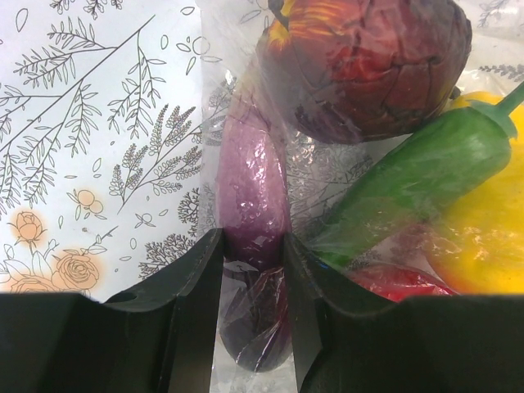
Is the green pepper at pixel x=463, y=147 in the direction the gripper goes when it moves right in the camera image?
yes
Would the green pepper at pixel x=463, y=147 appear on the right or left if this photo were shown unmirrored?
right
